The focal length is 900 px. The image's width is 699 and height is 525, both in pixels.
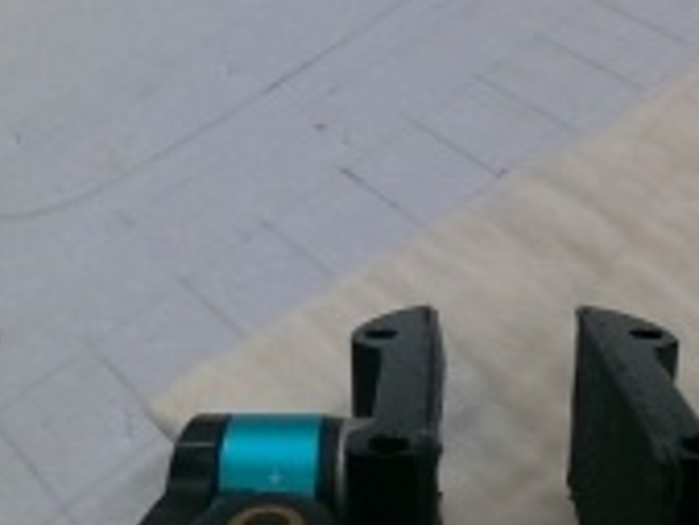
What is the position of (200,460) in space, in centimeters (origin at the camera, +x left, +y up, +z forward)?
(1.3, -1.8, 8.1)

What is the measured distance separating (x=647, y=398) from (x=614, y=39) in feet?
0.455

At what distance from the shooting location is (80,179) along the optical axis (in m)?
0.188

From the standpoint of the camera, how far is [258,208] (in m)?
0.176

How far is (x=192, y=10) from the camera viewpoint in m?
0.226

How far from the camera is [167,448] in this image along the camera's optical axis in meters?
0.145

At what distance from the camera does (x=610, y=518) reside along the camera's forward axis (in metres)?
0.085

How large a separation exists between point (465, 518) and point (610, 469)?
2.3cm

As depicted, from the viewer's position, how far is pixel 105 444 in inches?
5.67

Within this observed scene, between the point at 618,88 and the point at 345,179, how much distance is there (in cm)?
6.1

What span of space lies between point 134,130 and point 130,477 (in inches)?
3.33

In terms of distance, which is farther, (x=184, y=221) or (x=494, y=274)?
(x=184, y=221)

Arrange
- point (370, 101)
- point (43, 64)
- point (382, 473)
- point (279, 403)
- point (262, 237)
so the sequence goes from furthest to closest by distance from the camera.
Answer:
1. point (43, 64)
2. point (370, 101)
3. point (262, 237)
4. point (279, 403)
5. point (382, 473)

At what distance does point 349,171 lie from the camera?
0.181m

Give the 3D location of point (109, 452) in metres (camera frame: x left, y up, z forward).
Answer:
(0.038, -0.030, 0.143)

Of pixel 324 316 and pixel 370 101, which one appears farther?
pixel 370 101

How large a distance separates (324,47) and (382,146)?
0.124ft

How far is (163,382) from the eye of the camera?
0.151 m

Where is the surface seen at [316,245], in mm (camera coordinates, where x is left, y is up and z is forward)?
(6, 3, 168)

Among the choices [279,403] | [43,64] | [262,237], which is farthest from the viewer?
[43,64]

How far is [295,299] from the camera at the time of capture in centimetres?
15.9

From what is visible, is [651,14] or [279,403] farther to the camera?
[651,14]

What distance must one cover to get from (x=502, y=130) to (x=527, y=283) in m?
0.055
